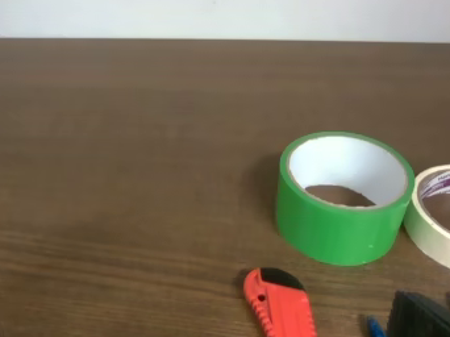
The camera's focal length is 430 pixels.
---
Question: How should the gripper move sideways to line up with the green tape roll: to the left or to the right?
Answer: Right.

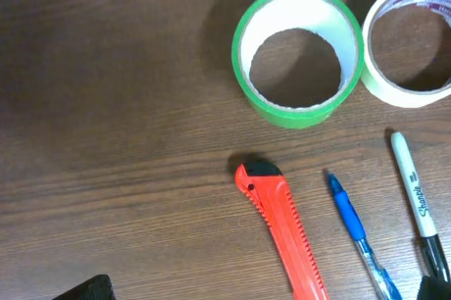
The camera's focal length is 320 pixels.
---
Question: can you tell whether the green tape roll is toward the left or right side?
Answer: Right.

